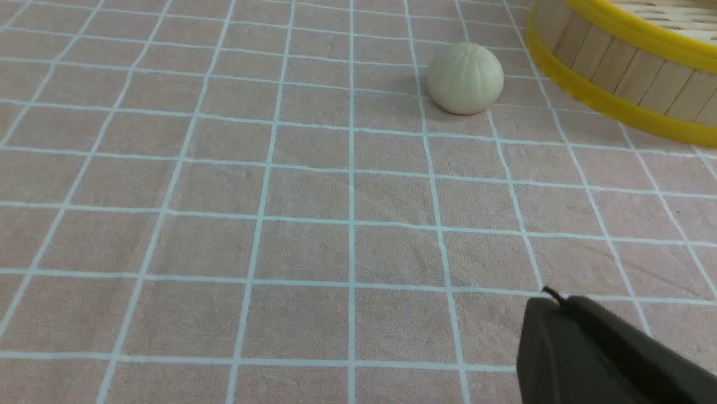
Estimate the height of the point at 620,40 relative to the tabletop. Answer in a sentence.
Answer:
The point at 620,40 is 5.1 centimeters above the tabletop.
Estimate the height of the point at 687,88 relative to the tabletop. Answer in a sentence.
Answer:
Measured up from the tabletop, the point at 687,88 is at 3.7 centimeters.
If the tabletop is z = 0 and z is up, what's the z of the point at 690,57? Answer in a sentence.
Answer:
Relative to the tabletop, the height of the point at 690,57 is 5.8 centimeters.
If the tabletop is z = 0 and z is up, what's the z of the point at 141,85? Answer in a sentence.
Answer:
Measured up from the tabletop, the point at 141,85 is at 0.0 centimeters.
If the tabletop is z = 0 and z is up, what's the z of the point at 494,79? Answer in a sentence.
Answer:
The point at 494,79 is 2.7 centimeters above the tabletop.
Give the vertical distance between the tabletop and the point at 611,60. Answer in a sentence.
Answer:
Measured up from the tabletop, the point at 611,60 is at 3.6 centimeters.
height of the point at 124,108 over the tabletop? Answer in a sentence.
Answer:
Relative to the tabletop, the height of the point at 124,108 is 0.0 centimeters.
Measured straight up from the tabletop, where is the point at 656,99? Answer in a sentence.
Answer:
Measured up from the tabletop, the point at 656,99 is at 2.4 centimeters.
